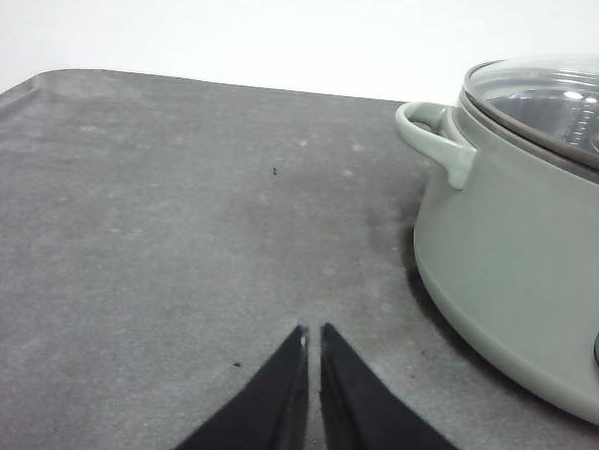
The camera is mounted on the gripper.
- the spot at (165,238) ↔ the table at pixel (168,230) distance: 12 millimetres
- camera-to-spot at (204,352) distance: 265 millimetres
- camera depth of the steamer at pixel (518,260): 215 millimetres
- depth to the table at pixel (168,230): 367 millimetres
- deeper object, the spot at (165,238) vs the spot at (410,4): The spot at (410,4)
